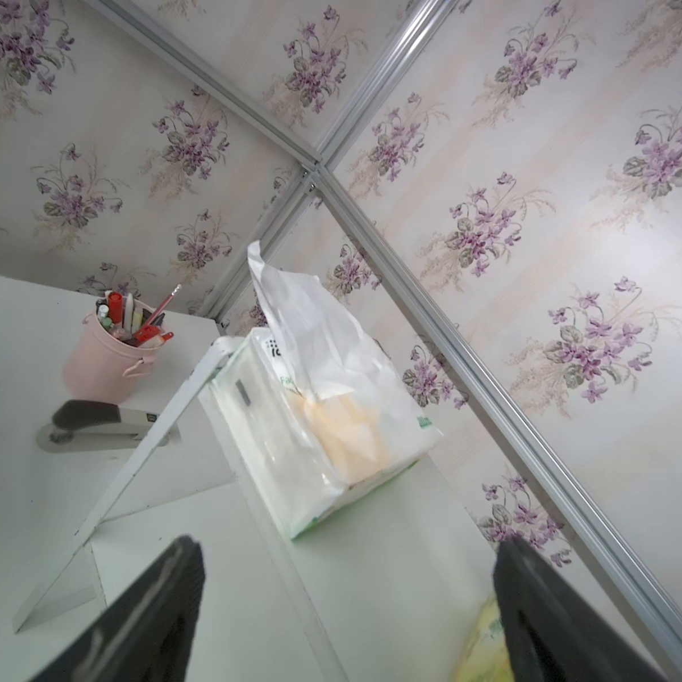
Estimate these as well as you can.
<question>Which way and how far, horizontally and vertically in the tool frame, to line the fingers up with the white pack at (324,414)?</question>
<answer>You'd move 11mm left and 29mm down.</answer>
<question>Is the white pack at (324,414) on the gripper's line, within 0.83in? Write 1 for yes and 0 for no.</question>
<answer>0</answer>
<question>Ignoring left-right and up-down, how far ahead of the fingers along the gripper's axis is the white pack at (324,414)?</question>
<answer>The white pack at (324,414) is 94mm ahead.</answer>
